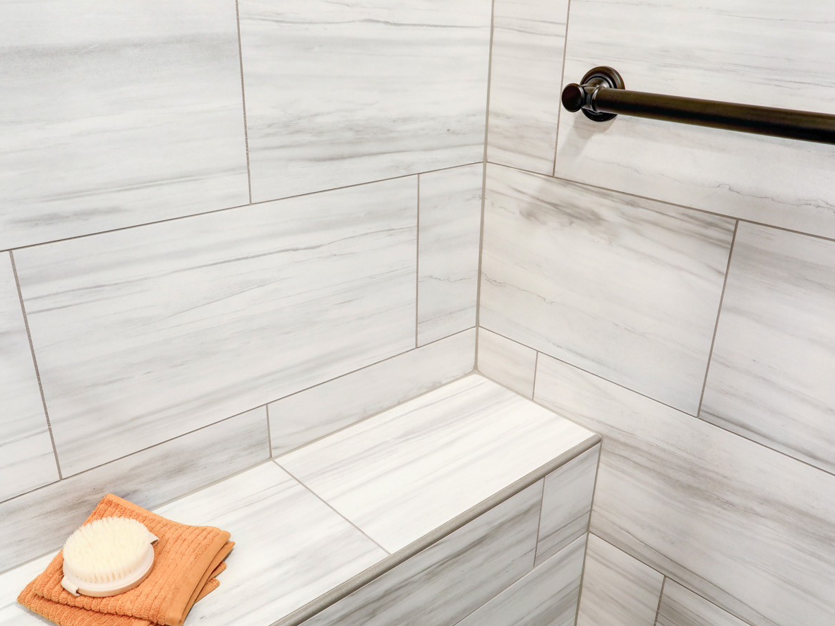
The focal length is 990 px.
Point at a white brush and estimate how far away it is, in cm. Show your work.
Pixel: (108, 557)
Endpoints: (60, 581), (154, 534)
Apparent size = √((154 − 60)² + (581 − 534)²) = 105 px
True size ≈ 12.6 cm
Depth = focal length × true size ÷ apparent size = 990 × 12.6 ÷ 105 = 118.8 cm
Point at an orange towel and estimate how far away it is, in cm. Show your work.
Pixel: (146, 600)
Endpoints: (53, 621), (231, 543)
Apparent size = √((231 − 53)² + (621 − 543)²) = 194 px
True size ≈ 23.2 cm
Depth = focal length × true size ÷ apparent size = 990 × 23.2 ÷ 194 = 118.4 cm
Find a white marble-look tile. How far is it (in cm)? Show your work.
Pixel: (216, 315)
Endpoints: (41, 371), (416, 248)
Apparent size = √((416 − 41)² + (371 − 248)²) = 395 px
True size ≈ 52.9 cm
Depth = focal length × true size ÷ apparent size = 990 × 52.9 ÷ 395 = 132.6 cm
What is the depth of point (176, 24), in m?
1.174
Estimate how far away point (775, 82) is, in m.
1.193
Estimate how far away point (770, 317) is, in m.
1.271
